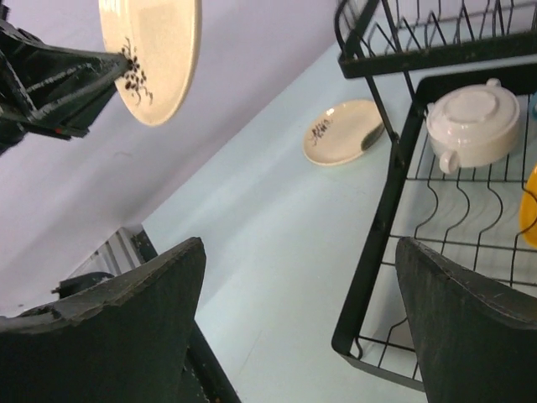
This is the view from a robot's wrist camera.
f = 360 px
<question>Turned upside down by a half turn, would the image show the speckled round cream plate near (x=149, y=27) in its right half?</question>
<answer>yes</answer>
<question>Between the rack near (x=456, y=210) and the image centre, which has the larger pixel x-coordinate, the centre or the object?</question>
<answer>the object</answer>
